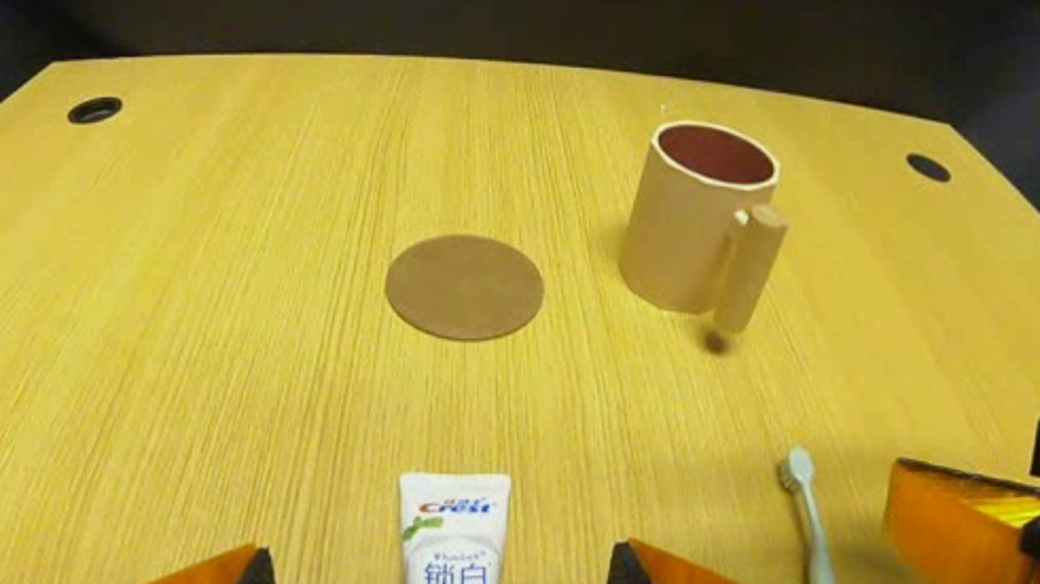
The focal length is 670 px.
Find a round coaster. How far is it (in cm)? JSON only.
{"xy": [462, 284], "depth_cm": 37.6}
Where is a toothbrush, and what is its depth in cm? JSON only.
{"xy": [801, 464], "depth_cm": 27.8}
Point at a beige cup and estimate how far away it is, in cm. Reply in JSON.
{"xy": [706, 227], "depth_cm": 33.3}
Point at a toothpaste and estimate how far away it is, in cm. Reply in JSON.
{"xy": [452, 502], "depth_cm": 25.4}
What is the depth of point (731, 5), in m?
0.60
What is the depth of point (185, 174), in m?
0.45
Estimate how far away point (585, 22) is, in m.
0.62
